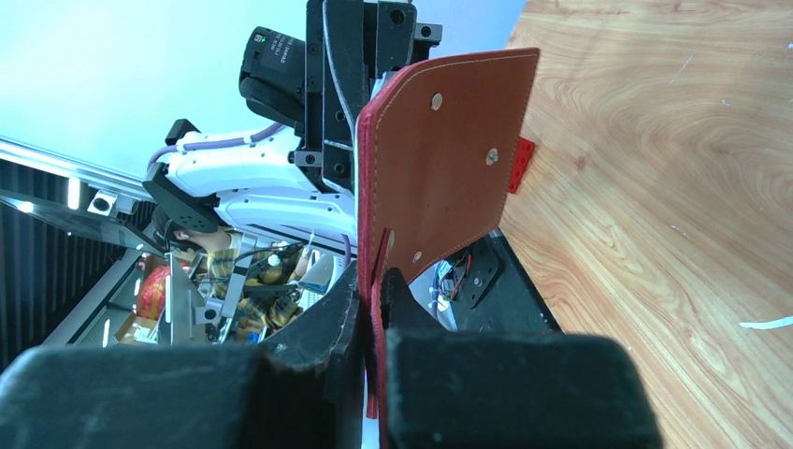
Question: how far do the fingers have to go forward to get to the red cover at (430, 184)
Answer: 2.0 cm forward.

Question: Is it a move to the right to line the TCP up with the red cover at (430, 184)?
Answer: Yes

